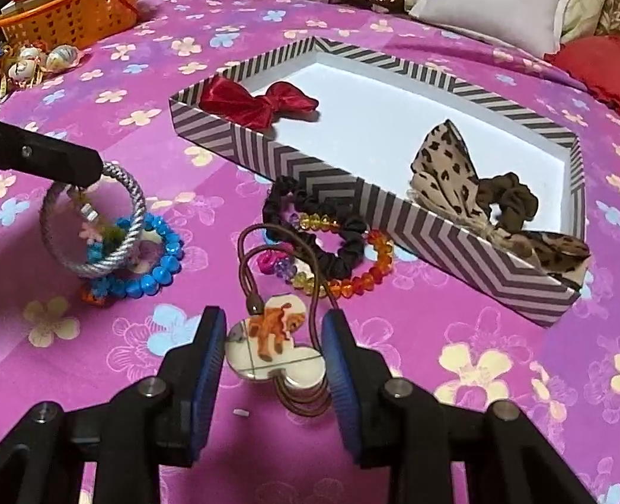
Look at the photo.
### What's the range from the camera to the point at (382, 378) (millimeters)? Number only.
88

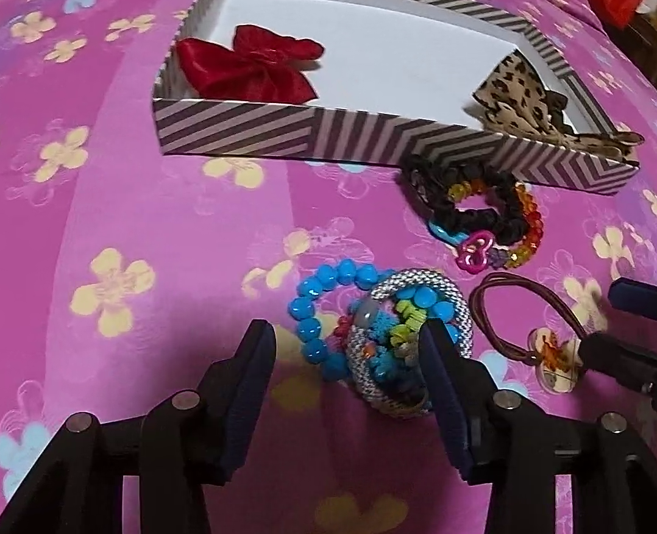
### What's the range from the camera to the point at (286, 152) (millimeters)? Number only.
181

